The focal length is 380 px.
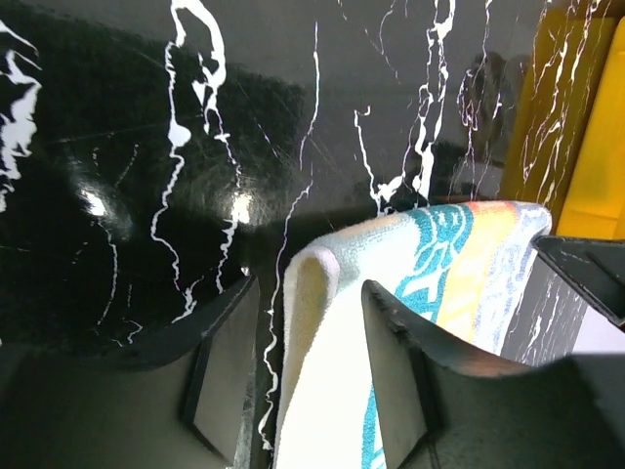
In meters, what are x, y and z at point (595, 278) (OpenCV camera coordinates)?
(0.215, 0.031, 0.288)

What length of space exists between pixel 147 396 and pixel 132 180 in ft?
0.260

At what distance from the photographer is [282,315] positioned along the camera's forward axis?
17.1cm

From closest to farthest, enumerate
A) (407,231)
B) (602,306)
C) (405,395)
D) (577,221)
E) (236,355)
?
1. (405,395)
2. (236,355)
3. (407,231)
4. (602,306)
5. (577,221)

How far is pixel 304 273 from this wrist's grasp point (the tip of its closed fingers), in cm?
0.6

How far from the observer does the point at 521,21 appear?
0.239 m

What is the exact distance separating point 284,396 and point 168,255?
8.3cm

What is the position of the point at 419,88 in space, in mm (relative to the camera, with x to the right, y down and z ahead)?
(53, -75, 190)

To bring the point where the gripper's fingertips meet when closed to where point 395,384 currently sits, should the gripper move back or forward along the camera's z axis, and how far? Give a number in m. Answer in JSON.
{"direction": "back", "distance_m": 0.061}

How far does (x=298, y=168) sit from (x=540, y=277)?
372 millimetres

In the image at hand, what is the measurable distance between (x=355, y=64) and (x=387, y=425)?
136 millimetres

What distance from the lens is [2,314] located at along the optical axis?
101 millimetres

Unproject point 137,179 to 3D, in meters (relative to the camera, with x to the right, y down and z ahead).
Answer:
(-0.053, -0.018, 0.114)

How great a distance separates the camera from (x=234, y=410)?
4.28 inches

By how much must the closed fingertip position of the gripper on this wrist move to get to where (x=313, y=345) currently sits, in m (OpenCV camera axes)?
(0.002, 0.025, 0.008)

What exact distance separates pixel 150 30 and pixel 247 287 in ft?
0.266

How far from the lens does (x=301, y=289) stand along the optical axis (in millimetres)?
153

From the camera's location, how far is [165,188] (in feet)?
0.396

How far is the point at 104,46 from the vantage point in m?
0.100

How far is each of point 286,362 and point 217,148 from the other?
94mm

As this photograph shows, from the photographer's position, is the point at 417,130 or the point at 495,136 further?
the point at 495,136

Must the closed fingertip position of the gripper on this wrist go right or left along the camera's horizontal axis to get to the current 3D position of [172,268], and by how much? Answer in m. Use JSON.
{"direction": "left", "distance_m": 0.046}

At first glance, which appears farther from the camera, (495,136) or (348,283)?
(495,136)

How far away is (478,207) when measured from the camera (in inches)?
9.44

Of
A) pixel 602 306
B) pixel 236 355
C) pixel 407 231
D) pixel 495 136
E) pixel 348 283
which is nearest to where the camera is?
pixel 236 355

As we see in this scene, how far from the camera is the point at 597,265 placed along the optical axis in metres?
0.288

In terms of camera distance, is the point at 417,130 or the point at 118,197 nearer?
the point at 118,197
